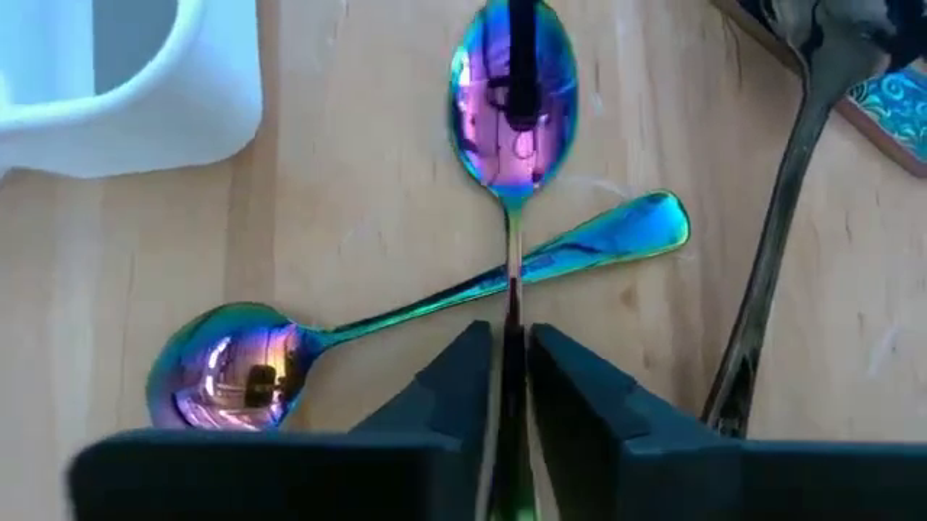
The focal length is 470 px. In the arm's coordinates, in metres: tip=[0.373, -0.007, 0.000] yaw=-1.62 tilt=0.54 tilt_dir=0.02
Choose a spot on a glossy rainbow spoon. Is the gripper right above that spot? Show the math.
Glossy rainbow spoon: pixel (510, 109)
Spot straight below the gripper: (511, 347)
Gap right in the picture ≈ 0.000 m
Gap up in the picture ≈ 0.056 m
Picture right, in the arm's axes = (cos(yaw), sin(yaw)) = (cos(-1.62), sin(-1.62)) = (-0.049, -0.999)
Picture up, in the arm's axes = (-sin(yaw), cos(yaw)) = (0.999, -0.049)
Move = gap right * picture right + gap up * picture up = 0.000 * (-0.049, -0.999) + 0.056 * (0.999, -0.049) = (0.056, -0.003) m
New position = tip + move = (0.373, -0.007) + (0.056, -0.003) = (0.429, -0.010) m
Length of the move = sqrt(0.056^2 + (-0.003)^2) = 0.056 m
Lined up (within 0.02 m)? 0.056 >= 0.02, so no
